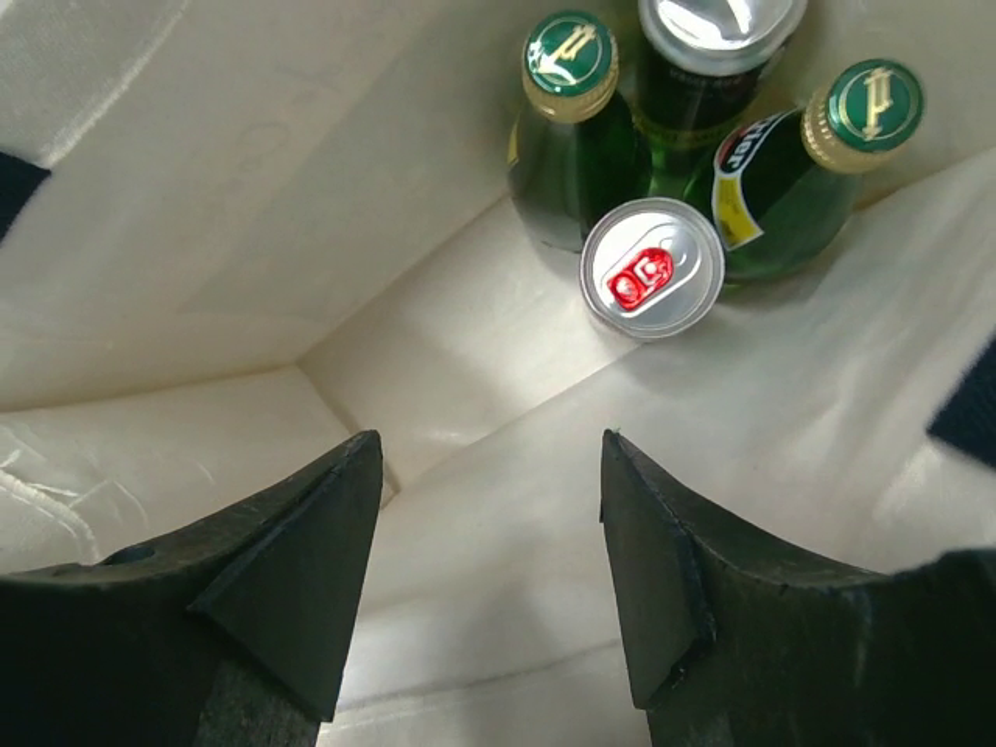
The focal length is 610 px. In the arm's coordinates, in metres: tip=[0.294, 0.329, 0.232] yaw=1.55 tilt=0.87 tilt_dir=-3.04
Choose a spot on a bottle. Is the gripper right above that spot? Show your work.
Bottle: at (579, 156)
Going straight down, the gripper lands at: (555, 397)
Gap right in the image ≈ 0.019 m
Gap up in the image ≈ 0.094 m
Image right, in the arm's axes = (cos(yaw), sin(yaw)) = (cos(1.55), sin(1.55)) = (0.021, 1.000)
Image up, in the arm's axes = (-sin(yaw), cos(yaw)) = (-1.000, 0.021)
Move = gap right × image right + gap up × image up = 0.019 × (0.021, 1.000) + 0.094 × (-1.000, 0.021) = (-0.094, 0.021) m
Goal = tip + move = (0.294, 0.329) + (-0.094, 0.021) = (0.200, 0.350) m
Distance to move = √((-0.094)² + 0.021²) = 0.096 m
Lined up (within 0.02 m)? 0.096 ≥ 0.02, so no
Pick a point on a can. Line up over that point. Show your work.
Can: at (651, 257)
Going straight down, the gripper lands at: (555, 397)
Gap right in the image ≈ 0.045 m
Gap up in the image ≈ 0.059 m
Image right, in the arm's axes = (cos(yaw), sin(yaw)) = (cos(1.55), sin(1.55)) = (0.021, 1.000)
Image up, in the arm's axes = (-sin(yaw), cos(yaw)) = (-1.000, 0.021)
Move = gap right × image right + gap up × image up = 0.045 × (0.021, 1.000) + 0.059 × (-1.000, 0.021) = (-0.058, 0.046) m
Goal = tip + move = (0.294, 0.329) + (-0.058, 0.046) = (0.236, 0.375) m
Distance to move = √((-0.058)² + 0.046²) = 0.074 m
Lined up to begin with (within 0.02 m)? 0.074 ≥ 0.02, so no
